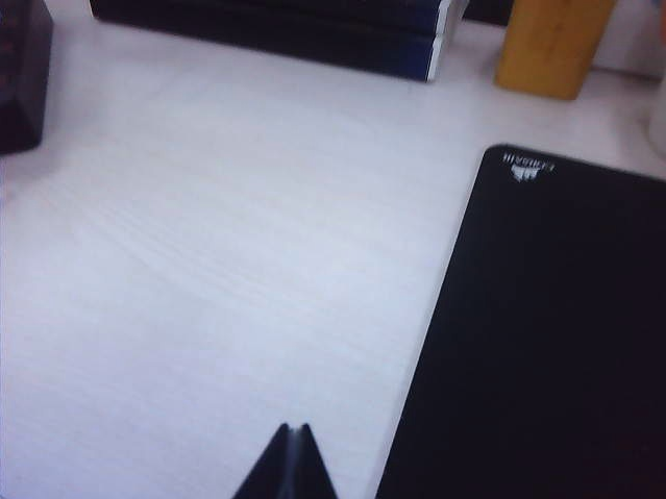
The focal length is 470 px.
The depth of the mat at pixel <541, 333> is 0.200 m.
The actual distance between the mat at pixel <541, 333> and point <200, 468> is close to 0.144 m.
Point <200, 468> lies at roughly 0.168 m from the camera.
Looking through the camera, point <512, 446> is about 0.169 m away.
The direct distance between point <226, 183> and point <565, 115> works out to 0.229 m.
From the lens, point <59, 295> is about 0.217 m away.
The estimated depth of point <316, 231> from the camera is 0.245 m.
